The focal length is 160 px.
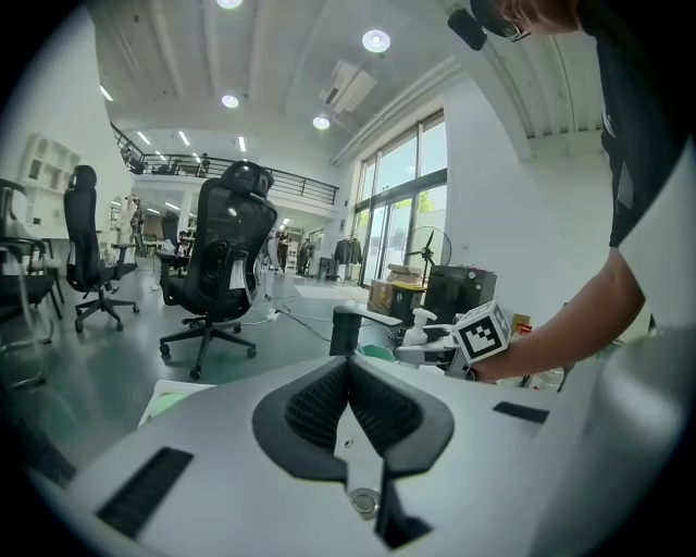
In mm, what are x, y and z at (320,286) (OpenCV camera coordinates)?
(-772, 262, 4417)

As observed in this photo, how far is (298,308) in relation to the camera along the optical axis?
2.298 metres

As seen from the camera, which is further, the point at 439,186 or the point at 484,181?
the point at 439,186

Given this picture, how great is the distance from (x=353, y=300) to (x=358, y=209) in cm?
396.8

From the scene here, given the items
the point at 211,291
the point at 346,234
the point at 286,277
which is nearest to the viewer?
the point at 211,291

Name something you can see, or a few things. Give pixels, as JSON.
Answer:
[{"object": "bottle", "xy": [420, 322]}]

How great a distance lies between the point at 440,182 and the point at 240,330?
416.1 cm

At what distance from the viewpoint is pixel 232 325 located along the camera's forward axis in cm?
124.4

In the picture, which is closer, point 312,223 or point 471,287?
point 471,287

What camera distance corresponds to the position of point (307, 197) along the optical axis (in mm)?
6203

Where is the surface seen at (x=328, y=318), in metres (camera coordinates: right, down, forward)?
(-0.261, 0.548, 2.136)

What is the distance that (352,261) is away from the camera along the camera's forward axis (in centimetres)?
527.5

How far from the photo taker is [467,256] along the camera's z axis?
2214 millimetres

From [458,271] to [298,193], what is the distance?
6456mm

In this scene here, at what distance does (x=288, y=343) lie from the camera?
132.1 cm

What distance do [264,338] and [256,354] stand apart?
0.264m

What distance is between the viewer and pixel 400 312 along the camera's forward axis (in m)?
2.350

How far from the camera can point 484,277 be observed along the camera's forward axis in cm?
133.0
